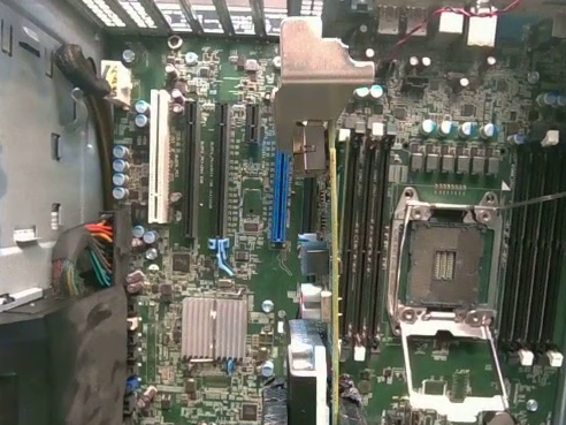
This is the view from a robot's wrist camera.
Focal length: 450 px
Measured across, the open processor socket comes to 7.7 cm.
In this image, the depth of the open processor socket is roughly 31.3 cm.
The distance of the motherboard seen at (220, 279) from the open processor socket seen at (437, 260) is about 15.1 cm.
